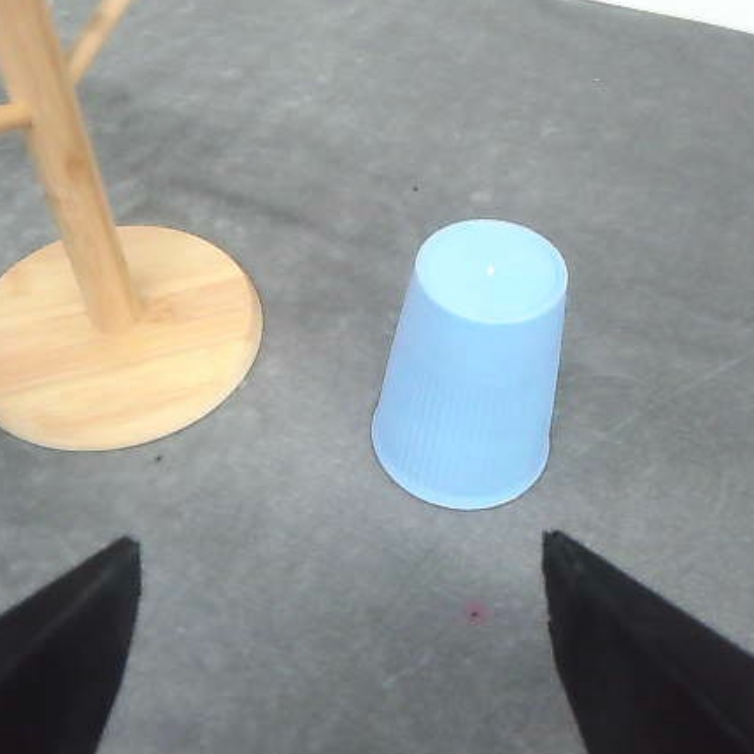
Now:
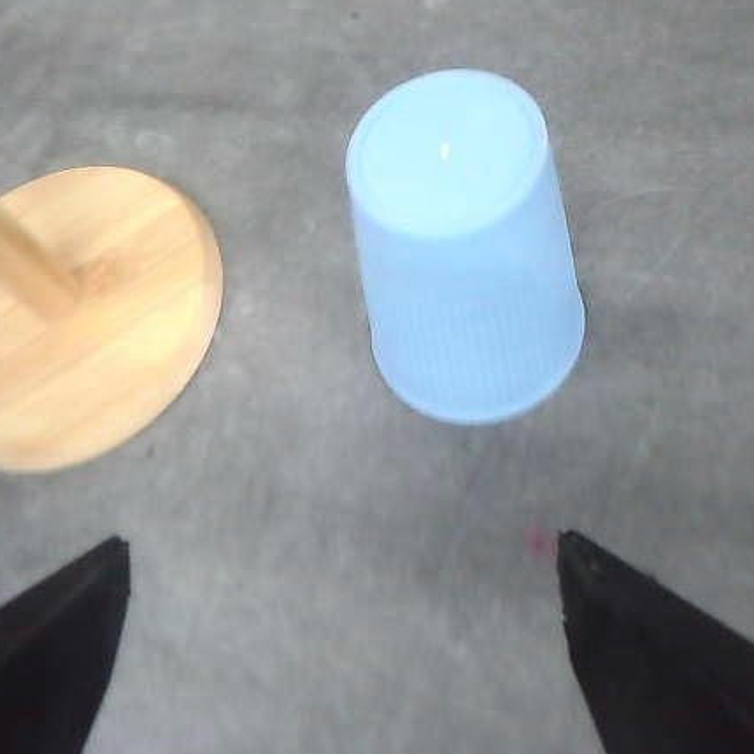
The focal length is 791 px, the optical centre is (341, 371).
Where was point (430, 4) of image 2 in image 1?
[475, 198]
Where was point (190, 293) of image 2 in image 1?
[232, 343]
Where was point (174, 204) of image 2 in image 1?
[235, 276]
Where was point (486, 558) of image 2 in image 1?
[428, 616]
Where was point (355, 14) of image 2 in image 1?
[416, 188]
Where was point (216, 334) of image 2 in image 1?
[243, 382]
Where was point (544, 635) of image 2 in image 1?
[463, 690]
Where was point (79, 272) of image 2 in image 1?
[143, 302]
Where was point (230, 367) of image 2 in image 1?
[247, 410]
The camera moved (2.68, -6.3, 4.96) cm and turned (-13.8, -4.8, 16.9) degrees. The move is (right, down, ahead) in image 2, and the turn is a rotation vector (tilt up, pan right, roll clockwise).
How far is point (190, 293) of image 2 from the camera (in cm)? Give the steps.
Match in image 1: (232, 343)
Lens distortion: small
Without the rotation = (232, 343) rotated by (13.8, 4.8, -16.9) degrees = (264, 175)
Disparity in y = 175 - 293 = -118 px
Pixels from centre = 175 - 371 = -196 px
Depth = (focal length · move down - pixels from centre · move ahead) / disparity = (791 · (-6.3) - (-196) · 4.96) / (-118) = (-4983.3 - (-972.16)) / (-118) = -4011.14 / (-118) = 34.0 cm
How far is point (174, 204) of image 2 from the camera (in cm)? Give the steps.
Match in image 1: (235, 276)
Lens distortion: small
Without the rotation = (235, 276) rotated by (13.8, 4.8, -16.9) degrees = (244, 105)
Disparity in y = 105 - 204 = -99 px
Pixels from centre = 105 - 371 = -266 px
Depth = (focal length · move down - pixels from centre · move ahead) / disparity = (791 · (-6.3) - (-266) · 4.96) / (-99) = (-4983.3 - (-1319.36)) / (-99) = -3663.94 / (-99) = 37.0 cm
